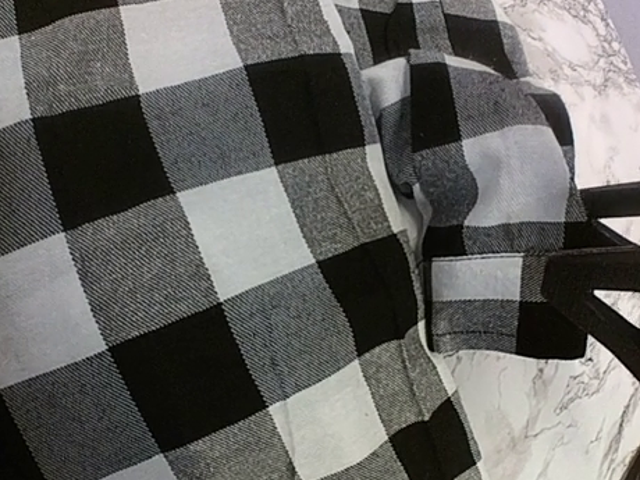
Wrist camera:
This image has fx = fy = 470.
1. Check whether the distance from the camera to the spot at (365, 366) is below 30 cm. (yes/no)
Yes.
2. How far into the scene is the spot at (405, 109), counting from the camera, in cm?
I'd say 18.7 cm.
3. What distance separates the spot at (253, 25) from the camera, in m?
It's 0.171 m away.
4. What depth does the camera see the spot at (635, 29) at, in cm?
About 40.5 cm.
